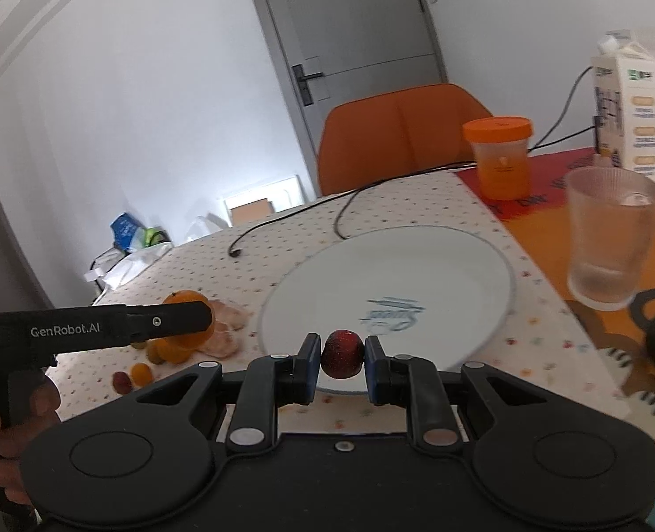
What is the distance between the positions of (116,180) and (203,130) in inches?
28.00

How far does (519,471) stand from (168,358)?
332mm

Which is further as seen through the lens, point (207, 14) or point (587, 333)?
point (207, 14)

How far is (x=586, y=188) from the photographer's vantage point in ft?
0.678

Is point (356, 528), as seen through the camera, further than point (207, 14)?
No

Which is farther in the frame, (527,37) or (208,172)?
(208,172)

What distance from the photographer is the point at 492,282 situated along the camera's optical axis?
0.231 metres

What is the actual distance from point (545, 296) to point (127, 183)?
2.213 m

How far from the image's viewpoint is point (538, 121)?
857 millimetres

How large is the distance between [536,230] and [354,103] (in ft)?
1.975

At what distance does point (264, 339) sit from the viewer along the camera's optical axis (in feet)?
0.805

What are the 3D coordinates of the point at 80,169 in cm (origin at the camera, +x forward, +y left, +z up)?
(171.6, 170.6, 65.2)

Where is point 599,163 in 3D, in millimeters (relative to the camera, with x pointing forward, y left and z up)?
(378, -438, 167)

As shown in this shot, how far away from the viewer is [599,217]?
165 millimetres

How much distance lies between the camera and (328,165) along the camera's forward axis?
0.744 m

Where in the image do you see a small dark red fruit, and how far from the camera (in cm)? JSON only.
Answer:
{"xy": [342, 354], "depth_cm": 12.1}

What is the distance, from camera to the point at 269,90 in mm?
1565

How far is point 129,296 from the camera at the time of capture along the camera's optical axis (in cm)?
51.7
